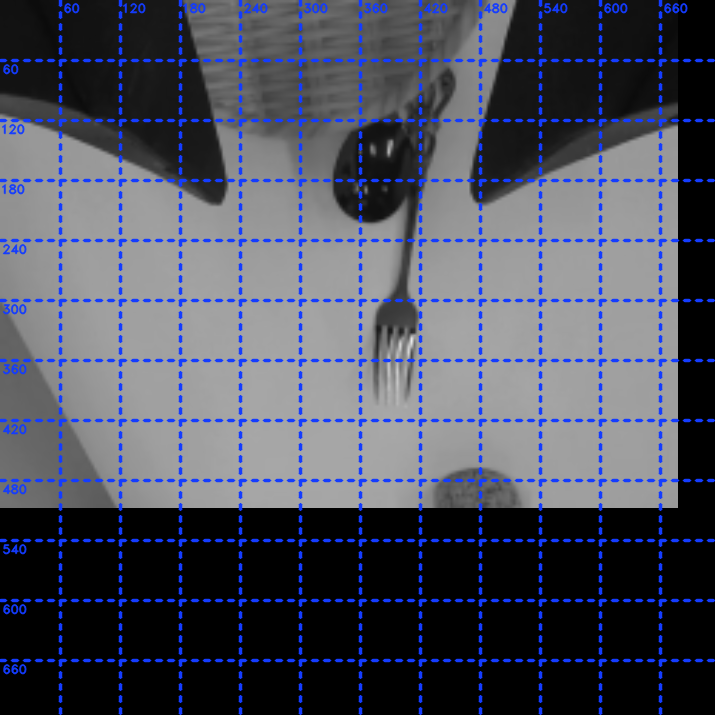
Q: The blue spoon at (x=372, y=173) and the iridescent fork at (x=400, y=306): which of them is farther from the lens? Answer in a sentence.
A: It would be the iridescent fork.
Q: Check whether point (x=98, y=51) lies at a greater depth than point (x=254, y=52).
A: No
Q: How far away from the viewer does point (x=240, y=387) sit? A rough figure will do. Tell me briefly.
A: About 30 centimeters from the camera.
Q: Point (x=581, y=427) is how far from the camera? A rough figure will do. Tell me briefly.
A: Roughly 29 centimeters from the viewpoint.
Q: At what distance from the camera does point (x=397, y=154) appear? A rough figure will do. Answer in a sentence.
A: It's 20 centimeters away.
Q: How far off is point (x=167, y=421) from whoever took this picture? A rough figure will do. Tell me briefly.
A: Roughly 32 centimeters.
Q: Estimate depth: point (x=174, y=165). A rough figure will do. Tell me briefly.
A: Around 11 centimeters.
